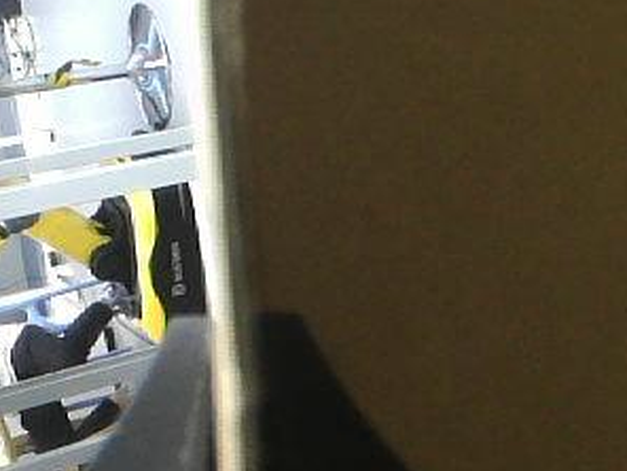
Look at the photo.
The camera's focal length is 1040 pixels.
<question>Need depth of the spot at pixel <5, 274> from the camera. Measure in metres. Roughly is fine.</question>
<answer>Around 4.6 m.</answer>
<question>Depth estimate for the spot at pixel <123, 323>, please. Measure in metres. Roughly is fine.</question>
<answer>Around 3.5 m.</answer>
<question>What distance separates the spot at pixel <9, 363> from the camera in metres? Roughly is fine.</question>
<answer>Around 3.5 m.</answer>
